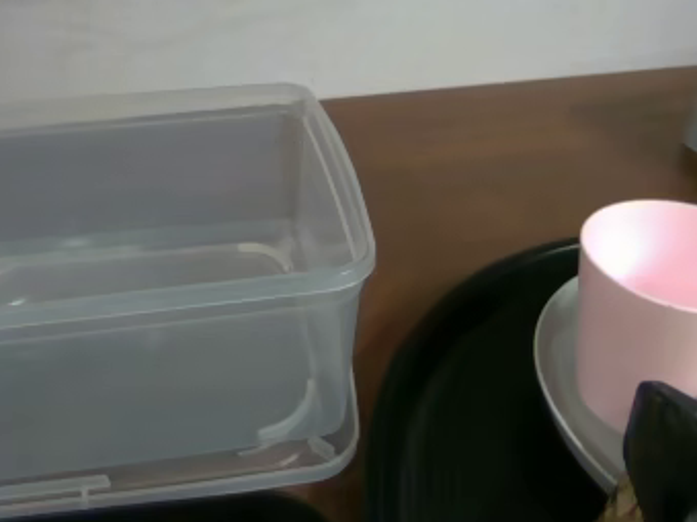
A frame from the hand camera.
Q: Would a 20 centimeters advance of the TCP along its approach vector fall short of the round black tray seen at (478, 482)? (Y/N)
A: N
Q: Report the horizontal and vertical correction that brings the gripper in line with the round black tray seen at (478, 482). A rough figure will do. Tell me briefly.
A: Move the gripper 7 centimeters right and 16 centimeters down.
